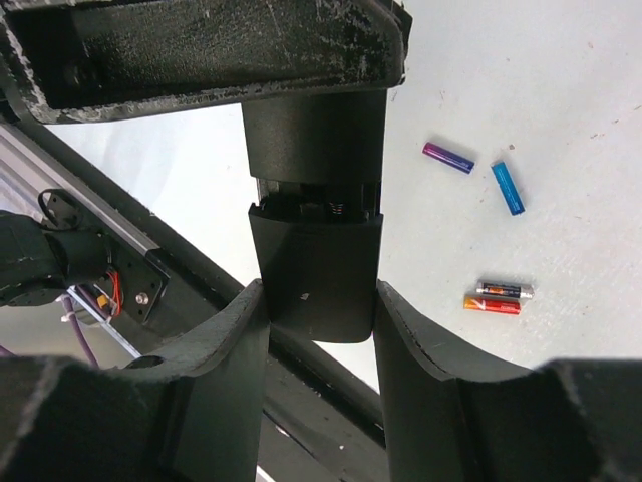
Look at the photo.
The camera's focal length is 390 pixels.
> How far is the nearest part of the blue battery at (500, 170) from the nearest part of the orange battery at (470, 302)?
Around 7cm
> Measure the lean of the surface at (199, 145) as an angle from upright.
Around 90 degrees
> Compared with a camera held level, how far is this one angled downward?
Around 68 degrees
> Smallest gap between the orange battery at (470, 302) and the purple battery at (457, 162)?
Around 10cm
